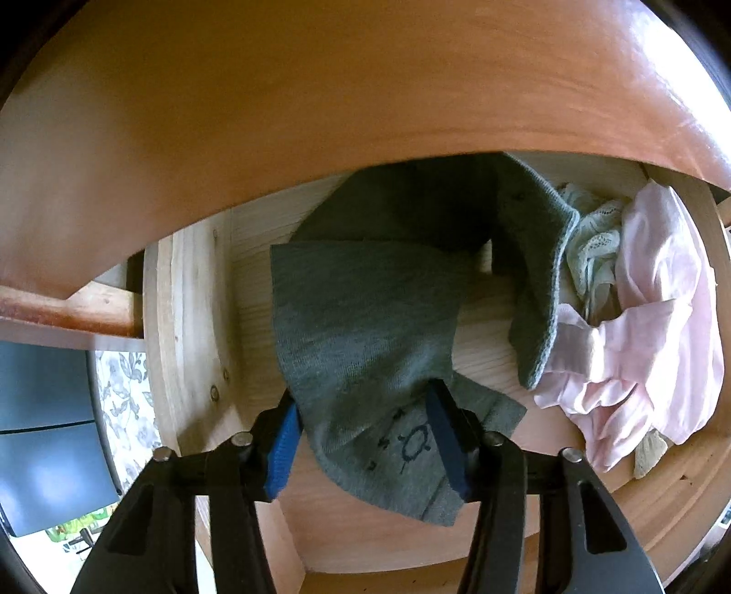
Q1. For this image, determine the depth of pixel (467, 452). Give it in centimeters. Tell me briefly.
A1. The range from the camera to pixel (467, 452) is 7.3 centimeters.

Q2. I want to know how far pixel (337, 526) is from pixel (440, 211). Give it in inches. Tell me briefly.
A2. The 3D distance between pixel (337, 526) and pixel (440, 211) comes to 7.7 inches.

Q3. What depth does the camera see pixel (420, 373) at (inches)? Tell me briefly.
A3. The distance between the lens and pixel (420, 373) is 5.1 inches.

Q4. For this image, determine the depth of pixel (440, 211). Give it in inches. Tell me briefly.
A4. The distance from the camera to pixel (440, 211) is 5.8 inches.

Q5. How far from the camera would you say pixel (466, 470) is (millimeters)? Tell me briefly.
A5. The camera is separated from pixel (466, 470) by 70 millimeters.

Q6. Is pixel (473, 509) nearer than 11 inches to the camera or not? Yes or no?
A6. Yes

